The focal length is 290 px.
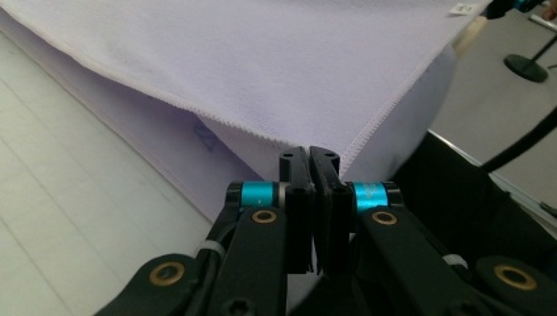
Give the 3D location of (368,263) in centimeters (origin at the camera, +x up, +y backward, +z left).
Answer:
(-2.6, -6.9, -2.2)

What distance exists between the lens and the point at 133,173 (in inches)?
6.29

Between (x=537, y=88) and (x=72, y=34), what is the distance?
1855 millimetres

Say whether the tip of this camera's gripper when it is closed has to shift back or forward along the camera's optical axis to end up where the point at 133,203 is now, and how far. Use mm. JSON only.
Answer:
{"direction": "forward", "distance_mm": 36}

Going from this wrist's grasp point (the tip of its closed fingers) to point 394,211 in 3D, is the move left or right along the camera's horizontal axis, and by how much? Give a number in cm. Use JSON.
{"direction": "right", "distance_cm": 2.0}

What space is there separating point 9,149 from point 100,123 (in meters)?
0.04

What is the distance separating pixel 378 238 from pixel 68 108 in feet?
0.65

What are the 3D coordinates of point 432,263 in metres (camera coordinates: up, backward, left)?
(-0.021, -0.056, -0.030)

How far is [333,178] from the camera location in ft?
0.28

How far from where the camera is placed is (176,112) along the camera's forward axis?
19.4cm

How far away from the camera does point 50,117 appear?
171 mm

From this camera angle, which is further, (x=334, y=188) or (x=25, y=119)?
(x=25, y=119)

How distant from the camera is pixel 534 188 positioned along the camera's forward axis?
1.03 meters

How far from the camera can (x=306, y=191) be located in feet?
0.26

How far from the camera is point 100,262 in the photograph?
5.08 inches

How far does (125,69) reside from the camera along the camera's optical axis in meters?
0.18

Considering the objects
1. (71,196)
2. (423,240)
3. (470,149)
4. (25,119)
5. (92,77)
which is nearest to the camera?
(423,240)

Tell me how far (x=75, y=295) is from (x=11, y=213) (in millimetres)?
54

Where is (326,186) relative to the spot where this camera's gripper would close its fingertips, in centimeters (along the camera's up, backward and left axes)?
(0.0, 3.3, -0.4)

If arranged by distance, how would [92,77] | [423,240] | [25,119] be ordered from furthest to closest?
[92,77] > [25,119] > [423,240]

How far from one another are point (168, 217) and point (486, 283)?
5.34 inches

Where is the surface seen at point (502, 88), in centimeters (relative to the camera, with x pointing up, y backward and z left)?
(31.9, -130.8, -103.5)

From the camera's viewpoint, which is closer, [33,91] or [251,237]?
[251,237]

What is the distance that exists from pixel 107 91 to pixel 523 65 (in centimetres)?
192.7

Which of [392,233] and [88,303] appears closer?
[392,233]

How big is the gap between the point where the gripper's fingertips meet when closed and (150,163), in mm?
100

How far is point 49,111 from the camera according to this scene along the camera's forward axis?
0.17 m
